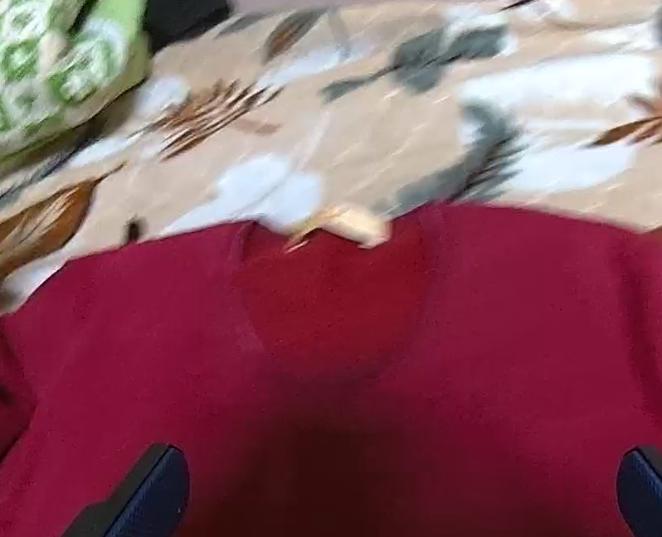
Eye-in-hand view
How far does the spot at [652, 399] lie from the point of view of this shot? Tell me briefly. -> The spot at [652, 399] is at a depth of 0.158m.
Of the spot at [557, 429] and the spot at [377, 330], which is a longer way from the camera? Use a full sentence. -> Between the spot at [377, 330] and the spot at [557, 429], the one that lies farther from the camera is the spot at [377, 330].
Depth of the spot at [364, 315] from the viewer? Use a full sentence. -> In this image, the depth of the spot at [364, 315] is roughly 0.223m.
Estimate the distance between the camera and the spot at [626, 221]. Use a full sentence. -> From the viewpoint of this photo, the spot at [626, 221] is 0.222m away.
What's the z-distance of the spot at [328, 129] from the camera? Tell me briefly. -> The depth of the spot at [328, 129] is 0.312m.
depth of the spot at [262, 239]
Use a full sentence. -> In this image, the depth of the spot at [262, 239] is roughly 0.272m.
